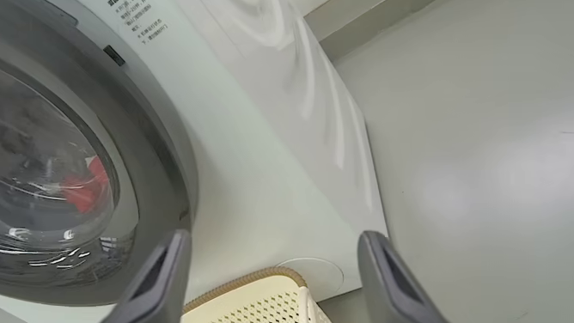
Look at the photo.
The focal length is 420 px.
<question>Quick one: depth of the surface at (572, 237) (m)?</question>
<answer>0.498 m.</answer>
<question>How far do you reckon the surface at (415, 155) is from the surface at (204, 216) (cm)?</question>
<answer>40.2 cm.</answer>
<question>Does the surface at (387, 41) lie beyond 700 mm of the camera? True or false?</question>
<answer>True.</answer>
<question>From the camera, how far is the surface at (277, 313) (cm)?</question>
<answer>59.3 cm.</answer>
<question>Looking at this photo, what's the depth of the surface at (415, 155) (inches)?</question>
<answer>29.1 in.</answer>
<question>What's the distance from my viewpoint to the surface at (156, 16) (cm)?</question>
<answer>34.7 cm.</answer>
